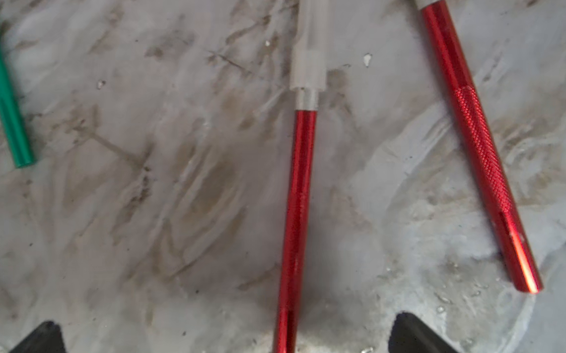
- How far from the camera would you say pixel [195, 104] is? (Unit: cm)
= 12.5
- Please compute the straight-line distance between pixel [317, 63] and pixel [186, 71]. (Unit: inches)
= 1.9
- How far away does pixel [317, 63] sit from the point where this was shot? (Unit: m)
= 0.115
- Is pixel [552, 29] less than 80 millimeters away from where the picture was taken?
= No.
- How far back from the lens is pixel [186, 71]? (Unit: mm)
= 123
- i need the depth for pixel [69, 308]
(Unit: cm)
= 12.9
